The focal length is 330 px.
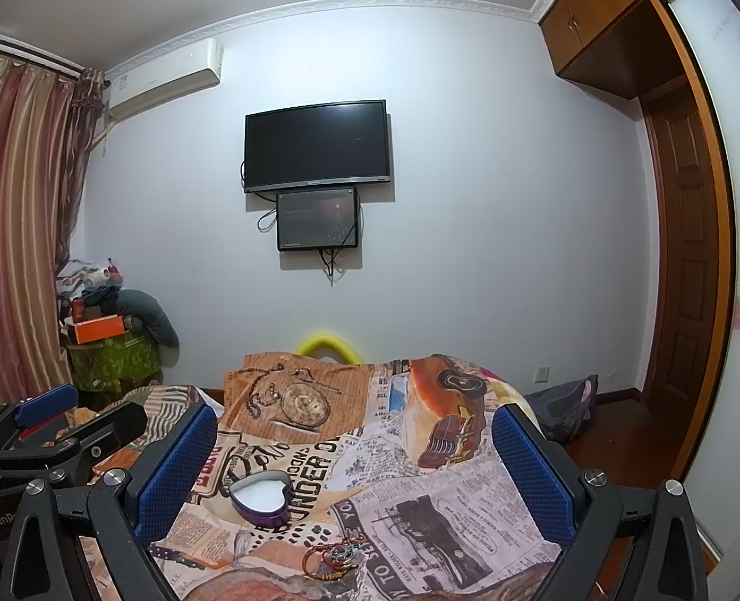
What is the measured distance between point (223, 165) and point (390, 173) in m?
0.91

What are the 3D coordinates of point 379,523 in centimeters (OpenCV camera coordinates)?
(1.7, 28.9, 35.7)

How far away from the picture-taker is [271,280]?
5.415ft

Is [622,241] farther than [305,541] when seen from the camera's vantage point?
Yes

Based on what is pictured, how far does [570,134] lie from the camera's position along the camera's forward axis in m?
1.47

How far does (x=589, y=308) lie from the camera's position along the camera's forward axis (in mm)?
1608

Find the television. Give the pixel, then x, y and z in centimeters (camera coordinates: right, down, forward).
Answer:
(316,144), at (-25.2, -77.5, 147.8)

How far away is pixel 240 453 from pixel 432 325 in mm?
1260

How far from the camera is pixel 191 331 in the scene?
67.07 inches

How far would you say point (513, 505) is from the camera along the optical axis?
380 millimetres

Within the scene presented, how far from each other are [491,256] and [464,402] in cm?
101.9

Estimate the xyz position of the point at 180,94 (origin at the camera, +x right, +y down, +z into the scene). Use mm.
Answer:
(-1155, -1323, 1508)

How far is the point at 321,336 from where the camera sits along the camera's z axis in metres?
1.66

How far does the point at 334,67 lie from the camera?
1.47 meters

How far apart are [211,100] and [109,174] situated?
0.89 metres

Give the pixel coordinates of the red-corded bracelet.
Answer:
[333, 552]

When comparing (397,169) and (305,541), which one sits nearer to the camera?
(305,541)

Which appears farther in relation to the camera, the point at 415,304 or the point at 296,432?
the point at 415,304

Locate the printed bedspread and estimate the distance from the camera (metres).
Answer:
(414, 501), 0.401 metres

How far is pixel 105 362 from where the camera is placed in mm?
1257

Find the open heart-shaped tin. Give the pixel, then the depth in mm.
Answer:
[260, 501], 399 mm
